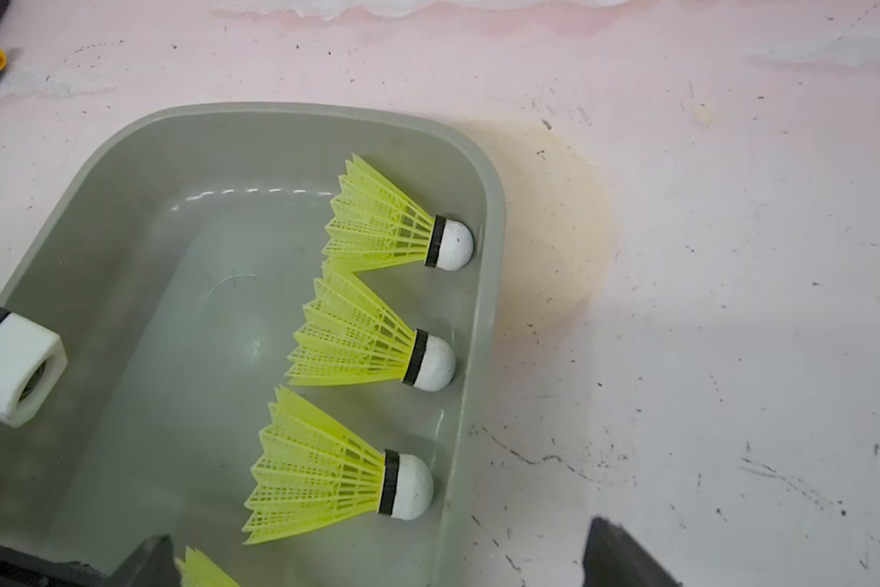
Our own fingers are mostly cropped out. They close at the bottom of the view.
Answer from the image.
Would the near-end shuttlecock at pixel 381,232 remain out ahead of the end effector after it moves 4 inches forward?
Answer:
Yep.
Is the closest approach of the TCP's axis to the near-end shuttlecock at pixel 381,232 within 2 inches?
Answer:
Yep.
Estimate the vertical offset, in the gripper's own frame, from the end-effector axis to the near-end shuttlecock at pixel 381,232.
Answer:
Down 1.0 inches.
